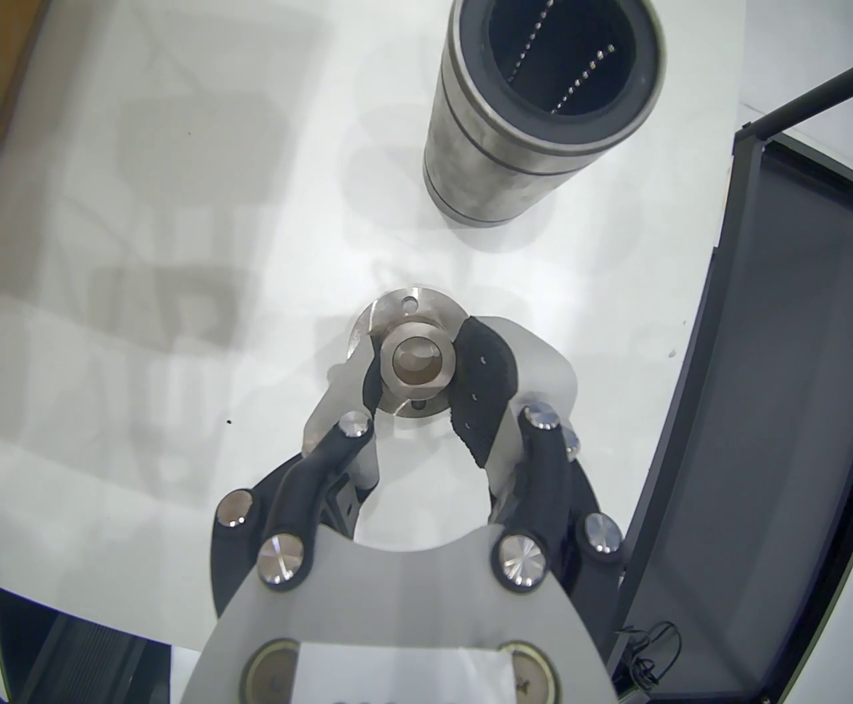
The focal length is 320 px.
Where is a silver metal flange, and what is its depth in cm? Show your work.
Pixel: (416, 323)
Edges: (390, 413), (417, 287)
Apparent span = √((417 − 390)² + (413 − 287)²) = 129 px
Actual span ≈ 5.0 cm
Distance from the camera = focal length × actual span ÷ apparent span = 320 × 5.0 ÷ 129 = 12.4 cm
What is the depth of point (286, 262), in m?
0.135
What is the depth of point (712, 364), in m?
0.370
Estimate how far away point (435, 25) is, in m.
0.128
